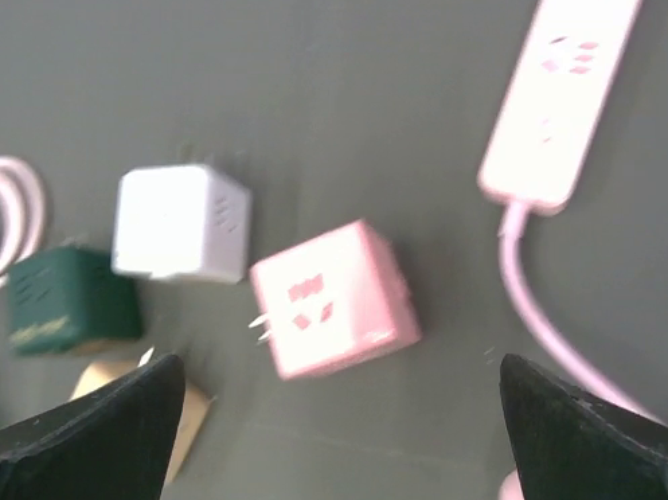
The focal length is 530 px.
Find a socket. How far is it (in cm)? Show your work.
Location: (589, 6)
Edge pixels: (518, 63), (606, 95)
Span in the image = √((606 - 518)² + (95 - 63)²) = 94 px
Real span ≈ 4.6 cm
Depth = focal length · real span / span in the image = 530 · 4.6 / 94 = 25.9 cm
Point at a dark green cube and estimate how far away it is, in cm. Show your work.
Location: (73, 305)
Edge pixels: (72, 246), (77, 352)
Span in the image = √((77 - 72)² + (352 - 246)²) = 106 px
Real span ≈ 6.3 cm
Depth = focal length · real span / span in the image = 530 · 6.3 / 106 = 31.5 cm
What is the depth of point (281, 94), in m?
0.337
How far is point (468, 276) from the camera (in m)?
0.286
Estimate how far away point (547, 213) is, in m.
0.275
